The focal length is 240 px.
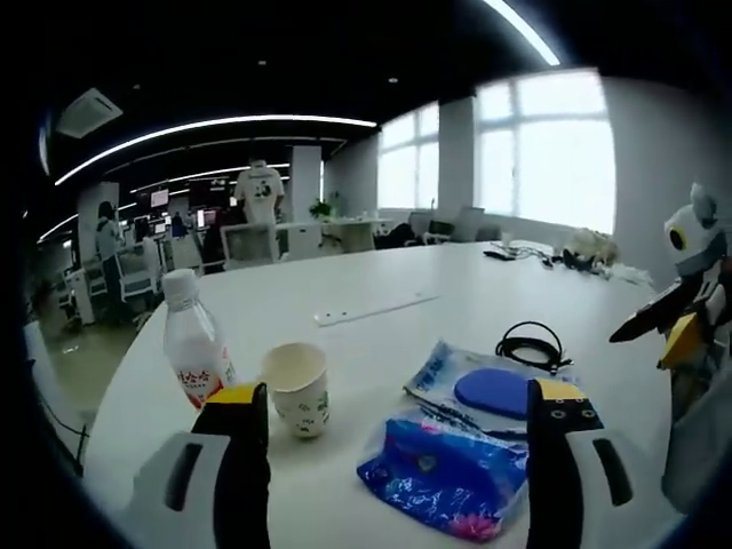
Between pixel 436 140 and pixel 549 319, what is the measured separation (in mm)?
3486

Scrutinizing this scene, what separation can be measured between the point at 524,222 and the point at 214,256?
10.275 ft

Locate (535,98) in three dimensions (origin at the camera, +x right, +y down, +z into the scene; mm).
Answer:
(1567, -1979, 1684)

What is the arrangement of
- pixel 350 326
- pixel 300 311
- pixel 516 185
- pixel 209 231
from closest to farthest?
pixel 350 326 < pixel 300 311 < pixel 209 231 < pixel 516 185

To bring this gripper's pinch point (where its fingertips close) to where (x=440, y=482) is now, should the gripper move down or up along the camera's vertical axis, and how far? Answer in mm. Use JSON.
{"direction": "down", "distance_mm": 110}

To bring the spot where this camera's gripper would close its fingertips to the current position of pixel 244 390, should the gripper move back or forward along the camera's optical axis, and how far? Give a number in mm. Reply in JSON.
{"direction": "back", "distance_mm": 36}

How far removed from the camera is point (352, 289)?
627 mm

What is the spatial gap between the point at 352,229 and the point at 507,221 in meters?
2.32

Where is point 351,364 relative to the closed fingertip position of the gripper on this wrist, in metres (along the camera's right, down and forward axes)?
(-0.053, 0.067, 0.207)

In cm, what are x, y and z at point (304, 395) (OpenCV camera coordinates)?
(-7.1, 9.3, 17.5)

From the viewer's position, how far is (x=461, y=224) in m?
2.27

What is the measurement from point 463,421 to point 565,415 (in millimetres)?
184

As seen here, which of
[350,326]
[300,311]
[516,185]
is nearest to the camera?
[350,326]

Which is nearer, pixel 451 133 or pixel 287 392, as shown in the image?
pixel 287 392

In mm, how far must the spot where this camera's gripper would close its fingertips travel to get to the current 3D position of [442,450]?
103

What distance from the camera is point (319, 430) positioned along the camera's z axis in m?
0.20

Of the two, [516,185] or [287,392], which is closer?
[287,392]

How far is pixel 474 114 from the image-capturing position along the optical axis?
2396mm

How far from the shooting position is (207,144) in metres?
3.13

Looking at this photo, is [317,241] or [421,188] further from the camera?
[421,188]

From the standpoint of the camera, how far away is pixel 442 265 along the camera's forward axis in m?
0.89

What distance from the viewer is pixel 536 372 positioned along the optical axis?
0.27m

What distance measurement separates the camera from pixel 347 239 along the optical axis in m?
3.99

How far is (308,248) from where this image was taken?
3.02m

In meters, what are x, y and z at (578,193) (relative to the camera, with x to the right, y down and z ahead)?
(1.775, -0.837, 1.667)

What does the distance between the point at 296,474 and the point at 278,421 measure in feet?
0.24

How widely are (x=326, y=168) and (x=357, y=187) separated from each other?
1735 millimetres
